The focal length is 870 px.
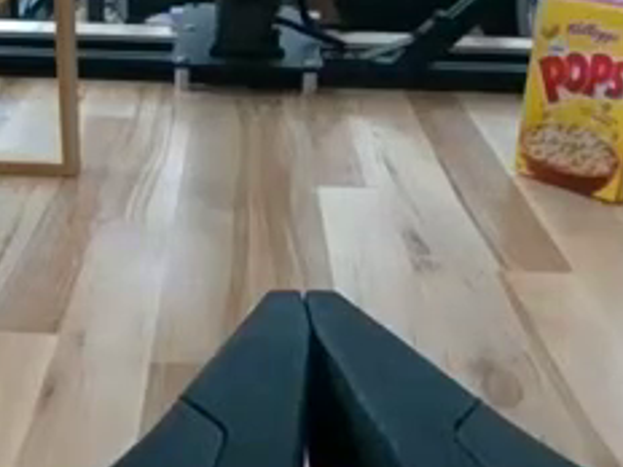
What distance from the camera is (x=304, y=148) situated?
0.631 meters

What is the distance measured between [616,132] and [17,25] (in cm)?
55.0

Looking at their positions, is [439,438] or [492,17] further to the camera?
[492,17]

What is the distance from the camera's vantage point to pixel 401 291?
1.520 ft

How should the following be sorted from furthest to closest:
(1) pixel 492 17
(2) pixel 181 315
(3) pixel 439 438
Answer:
(1) pixel 492 17, (2) pixel 181 315, (3) pixel 439 438

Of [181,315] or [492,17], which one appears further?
[492,17]

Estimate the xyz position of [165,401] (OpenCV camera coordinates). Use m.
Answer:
(-0.063, 0.071, 0.369)

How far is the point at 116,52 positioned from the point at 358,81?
21.4 cm

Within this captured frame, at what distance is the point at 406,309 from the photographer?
0.448m

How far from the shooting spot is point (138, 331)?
0.413 m

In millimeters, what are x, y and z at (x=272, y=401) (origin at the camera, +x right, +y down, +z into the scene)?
(-3, 14, 75)

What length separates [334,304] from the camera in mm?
102

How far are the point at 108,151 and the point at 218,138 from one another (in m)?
0.083

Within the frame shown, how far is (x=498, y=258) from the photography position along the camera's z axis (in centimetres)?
50.5

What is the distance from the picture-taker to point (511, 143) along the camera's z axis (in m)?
0.670

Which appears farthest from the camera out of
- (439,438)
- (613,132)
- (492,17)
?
(492,17)

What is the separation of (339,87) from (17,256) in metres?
0.372

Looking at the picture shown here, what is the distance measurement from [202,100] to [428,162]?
7.80 inches

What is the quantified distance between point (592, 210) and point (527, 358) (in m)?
0.184

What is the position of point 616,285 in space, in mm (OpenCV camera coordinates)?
(163, 27, 488)

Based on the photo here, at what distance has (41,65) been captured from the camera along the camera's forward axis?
0.733 meters

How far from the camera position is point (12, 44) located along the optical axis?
760 millimetres

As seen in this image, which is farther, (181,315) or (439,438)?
(181,315)
